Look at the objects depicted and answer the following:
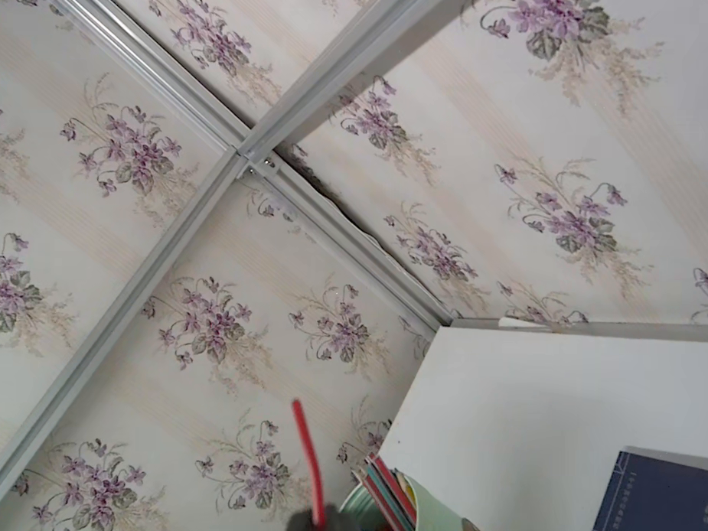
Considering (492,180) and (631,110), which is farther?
(492,180)

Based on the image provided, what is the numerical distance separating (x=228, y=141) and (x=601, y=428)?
20.69 inches

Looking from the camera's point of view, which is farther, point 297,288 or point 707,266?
point 297,288

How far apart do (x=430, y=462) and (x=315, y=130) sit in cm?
39.9

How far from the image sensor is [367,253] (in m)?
0.766

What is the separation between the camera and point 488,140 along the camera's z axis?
0.491 metres

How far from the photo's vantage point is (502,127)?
0.469m

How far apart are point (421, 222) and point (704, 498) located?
0.381 meters

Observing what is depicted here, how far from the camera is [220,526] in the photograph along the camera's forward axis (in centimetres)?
67.1

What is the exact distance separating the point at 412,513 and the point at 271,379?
1.136 feet

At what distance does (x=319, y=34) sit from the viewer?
0.489 metres

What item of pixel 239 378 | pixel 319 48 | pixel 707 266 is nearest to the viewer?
pixel 707 266

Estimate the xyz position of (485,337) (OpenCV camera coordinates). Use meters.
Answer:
(0.169, 0.087, 0.697)

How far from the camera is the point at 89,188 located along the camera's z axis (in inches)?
24.20

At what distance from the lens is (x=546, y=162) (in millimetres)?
473

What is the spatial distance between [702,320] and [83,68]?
0.725 m

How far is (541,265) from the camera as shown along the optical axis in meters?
0.592

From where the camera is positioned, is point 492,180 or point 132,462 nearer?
point 492,180

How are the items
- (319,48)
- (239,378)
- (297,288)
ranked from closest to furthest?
1. (319,48)
2. (239,378)
3. (297,288)

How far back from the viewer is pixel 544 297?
0.632m

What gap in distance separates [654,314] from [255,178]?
496 mm

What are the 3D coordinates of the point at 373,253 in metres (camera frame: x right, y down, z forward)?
(0.025, -0.018, 0.767)

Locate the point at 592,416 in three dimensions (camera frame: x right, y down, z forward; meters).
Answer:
(0.222, 0.132, 0.513)
